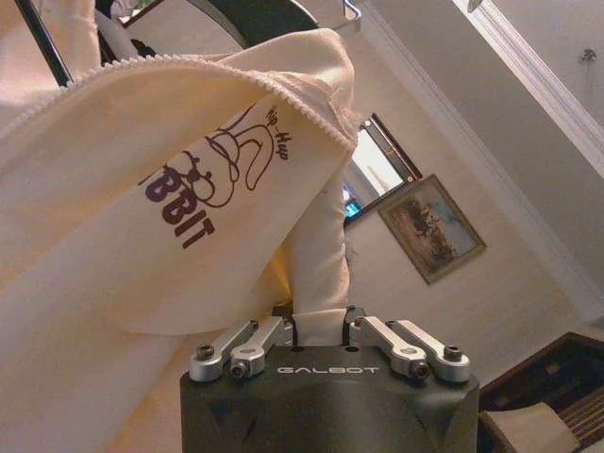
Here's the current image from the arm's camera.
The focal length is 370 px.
The depth of the spot at pixel x=518, y=63 is 2.41 metres.
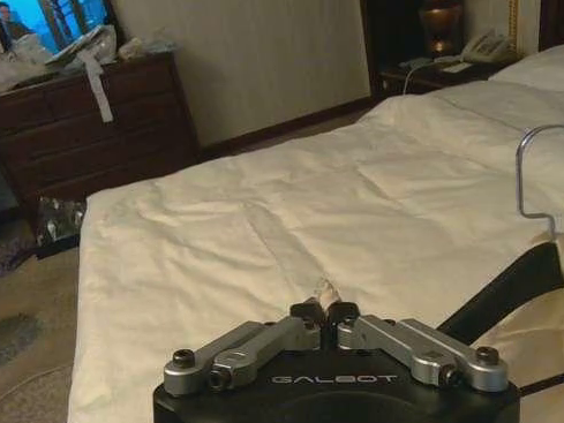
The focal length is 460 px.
The depth of the spot at pixel x=69, y=123 is 2.73 metres.
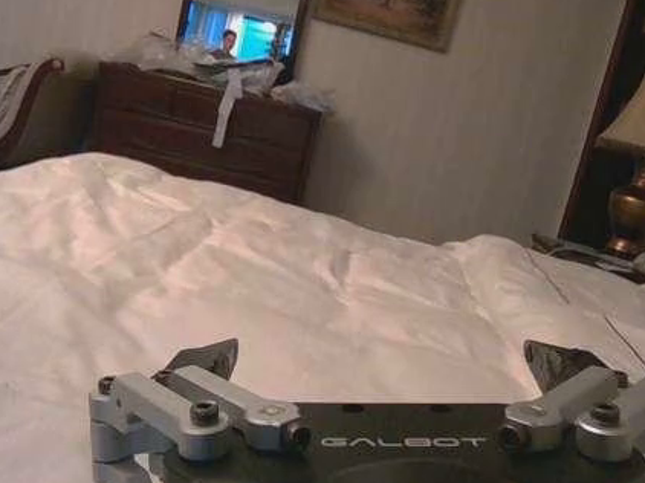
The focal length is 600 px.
The depth of the spot at pixel x=40, y=150 is 3.24 metres.
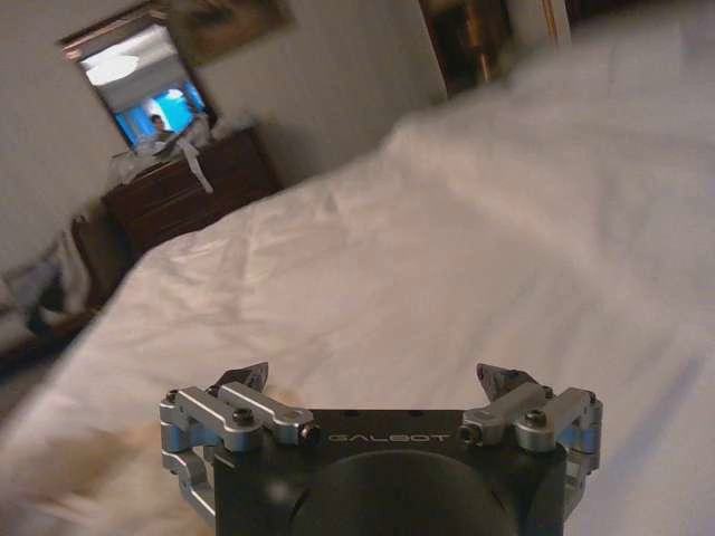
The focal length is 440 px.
The depth of the spot at pixel x=507, y=91 is 1.48 metres.
